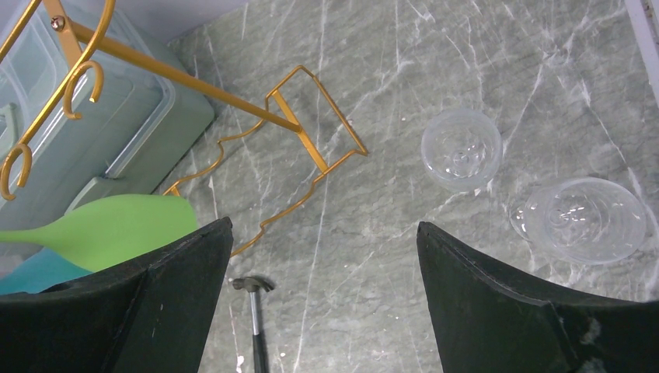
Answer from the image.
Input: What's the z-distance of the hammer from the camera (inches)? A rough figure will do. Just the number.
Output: 20
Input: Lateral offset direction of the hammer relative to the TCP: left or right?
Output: left
